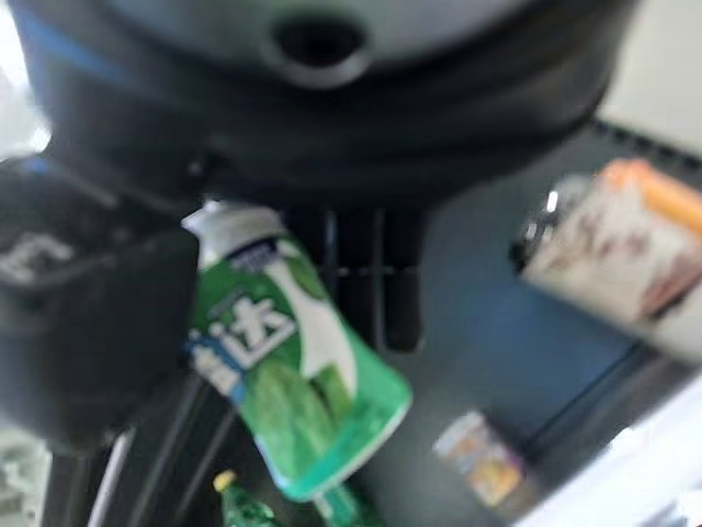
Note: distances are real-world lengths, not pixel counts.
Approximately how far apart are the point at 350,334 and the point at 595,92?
69 mm

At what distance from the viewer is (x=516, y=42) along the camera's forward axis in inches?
1.70

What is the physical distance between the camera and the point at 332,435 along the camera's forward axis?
0.252 ft

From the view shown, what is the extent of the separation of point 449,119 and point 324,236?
0.203 feet

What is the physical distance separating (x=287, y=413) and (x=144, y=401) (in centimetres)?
3.0

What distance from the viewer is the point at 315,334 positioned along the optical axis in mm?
81

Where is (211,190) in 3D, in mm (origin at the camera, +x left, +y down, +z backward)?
(26, -16, -62)

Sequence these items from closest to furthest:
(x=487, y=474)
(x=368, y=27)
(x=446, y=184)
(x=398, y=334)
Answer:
(x=368, y=27)
(x=446, y=184)
(x=398, y=334)
(x=487, y=474)

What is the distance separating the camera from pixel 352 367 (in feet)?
0.267

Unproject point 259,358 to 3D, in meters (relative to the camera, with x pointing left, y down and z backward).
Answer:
(0.021, 0.020, -0.078)

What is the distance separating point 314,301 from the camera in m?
0.084

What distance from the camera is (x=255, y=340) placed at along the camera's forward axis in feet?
0.258

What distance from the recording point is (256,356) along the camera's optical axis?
0.078 metres

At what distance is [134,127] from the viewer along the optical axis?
5.0cm

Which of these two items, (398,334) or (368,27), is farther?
(398,334)

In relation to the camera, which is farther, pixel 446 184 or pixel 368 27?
pixel 446 184

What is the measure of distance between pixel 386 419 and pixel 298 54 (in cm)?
7.5

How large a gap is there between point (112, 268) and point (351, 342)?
0.175 ft

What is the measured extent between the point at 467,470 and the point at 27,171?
0.343 meters

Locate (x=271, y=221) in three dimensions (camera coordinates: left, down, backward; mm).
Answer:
(21, -14, -88)

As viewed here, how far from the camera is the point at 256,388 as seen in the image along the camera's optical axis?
0.254 feet

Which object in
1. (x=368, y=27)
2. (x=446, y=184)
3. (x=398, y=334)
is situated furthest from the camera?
(x=398, y=334)

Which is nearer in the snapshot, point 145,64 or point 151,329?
point 145,64
